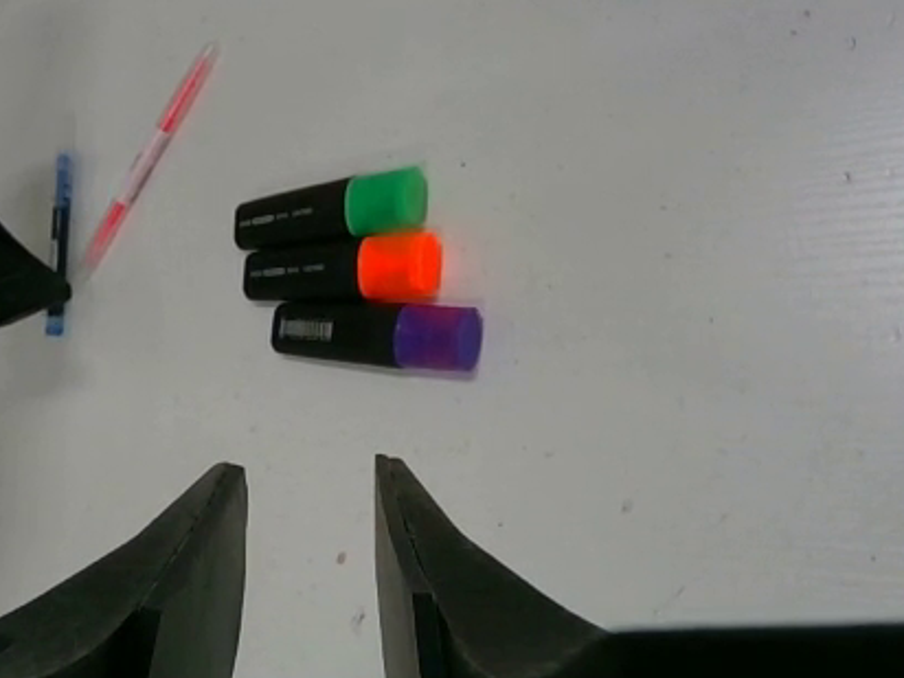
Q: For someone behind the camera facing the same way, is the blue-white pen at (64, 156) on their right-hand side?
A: no
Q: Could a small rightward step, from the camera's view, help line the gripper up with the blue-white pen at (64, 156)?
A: no
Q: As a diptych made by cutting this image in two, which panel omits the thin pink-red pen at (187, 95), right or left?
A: right
